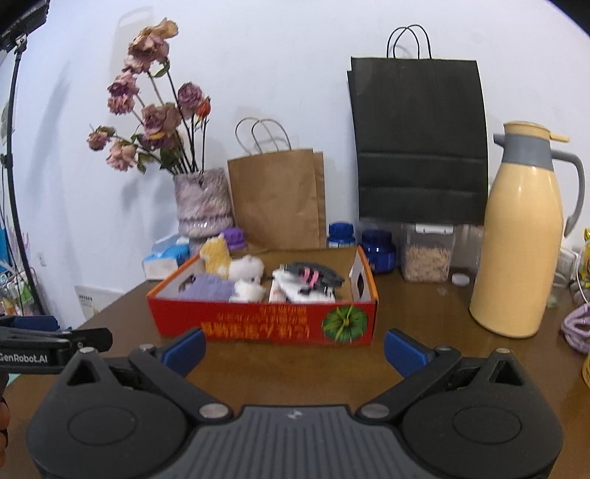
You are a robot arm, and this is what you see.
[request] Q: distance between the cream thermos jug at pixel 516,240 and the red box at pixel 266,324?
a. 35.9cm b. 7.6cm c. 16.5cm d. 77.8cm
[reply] a
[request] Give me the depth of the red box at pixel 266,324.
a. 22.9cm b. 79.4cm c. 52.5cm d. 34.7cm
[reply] d
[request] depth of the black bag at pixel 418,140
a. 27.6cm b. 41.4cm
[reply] b
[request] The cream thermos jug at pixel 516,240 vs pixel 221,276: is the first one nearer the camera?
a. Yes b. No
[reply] a
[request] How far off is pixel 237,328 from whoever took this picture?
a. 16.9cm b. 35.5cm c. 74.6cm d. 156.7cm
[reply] b
